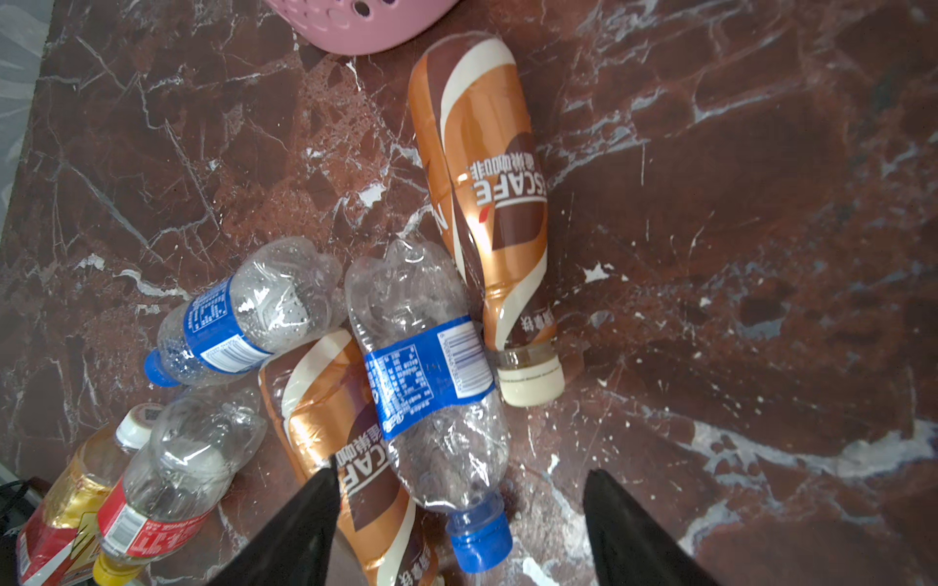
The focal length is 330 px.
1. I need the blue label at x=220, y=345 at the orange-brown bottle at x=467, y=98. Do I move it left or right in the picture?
right
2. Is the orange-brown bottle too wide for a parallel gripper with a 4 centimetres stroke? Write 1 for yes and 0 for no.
1
